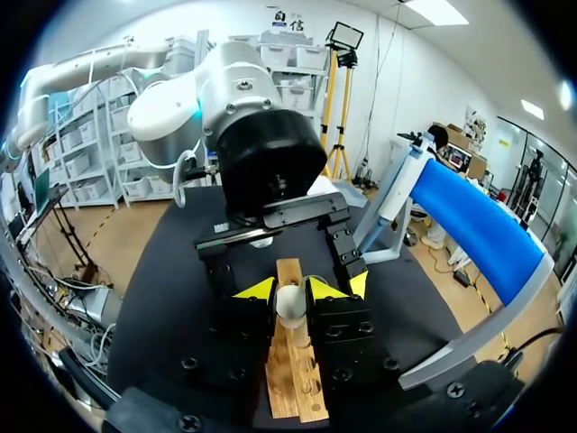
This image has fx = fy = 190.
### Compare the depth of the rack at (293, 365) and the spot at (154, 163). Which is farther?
The spot at (154, 163).

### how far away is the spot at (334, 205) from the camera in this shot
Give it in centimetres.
~16.0 cm.

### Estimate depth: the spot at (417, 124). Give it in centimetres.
~228.9 cm.

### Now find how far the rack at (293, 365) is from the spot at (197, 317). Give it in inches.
~7.8 in.

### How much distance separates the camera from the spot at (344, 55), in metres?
~1.387 m.

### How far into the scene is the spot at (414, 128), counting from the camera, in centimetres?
~233.1 cm.

